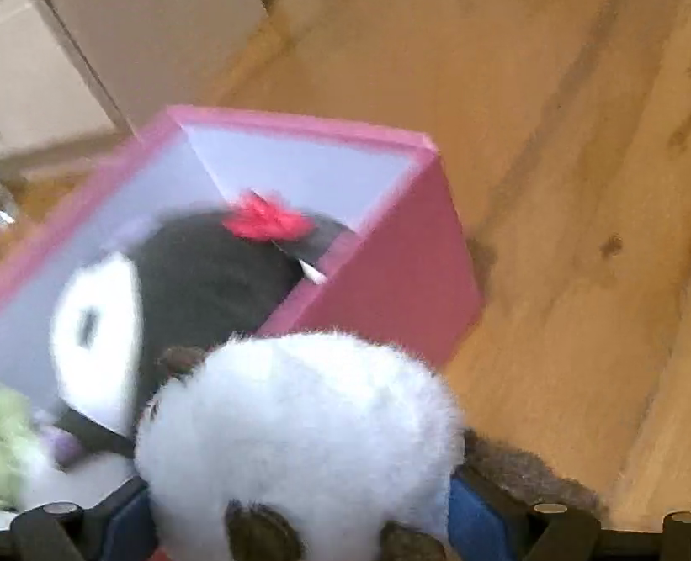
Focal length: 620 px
The point at 330,40 to the point at 611,101, how far? Report lengths in centimeters.
33 centimetres.
So how far away from us is the point at 0,560 in this picture? Report lengths in centimeters.
8 centimetres.
Report the depth value at the point at 611,101. Report lengths in centimeters.
43 centimetres.
Give the depth of the point at 563,256 relative to the camera. Report lengths in centimeters.
35 centimetres.
Camera-to-point at 385,487 range? Report lengths in centimeters.
11 centimetres.
